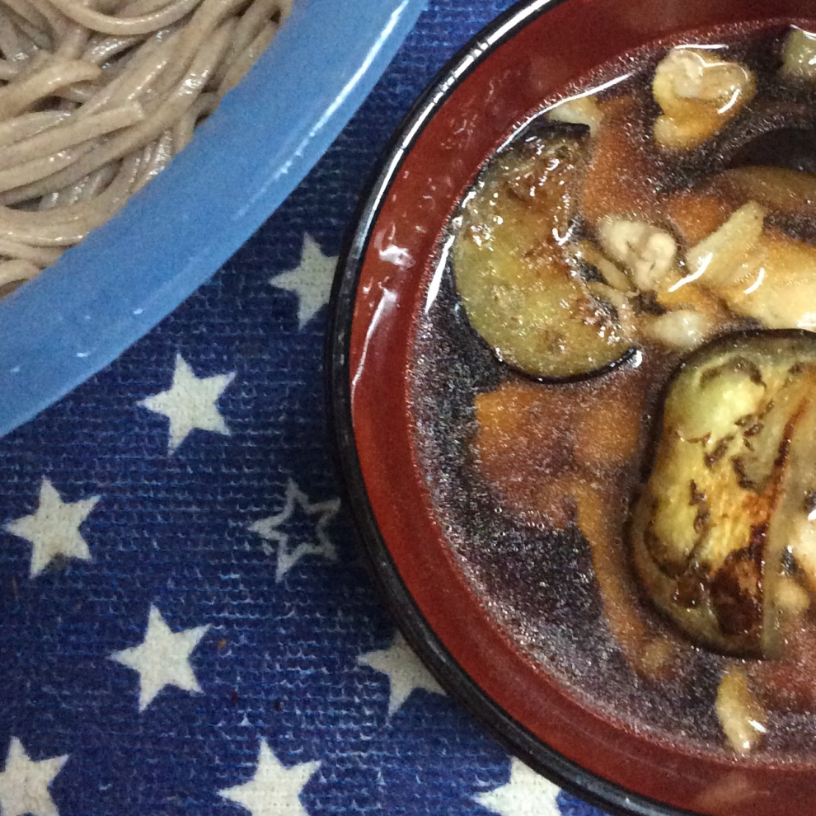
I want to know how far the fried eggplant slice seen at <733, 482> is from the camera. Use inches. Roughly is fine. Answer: 9 inches from the camera.
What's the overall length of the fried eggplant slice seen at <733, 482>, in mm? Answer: About 46 millimeters.
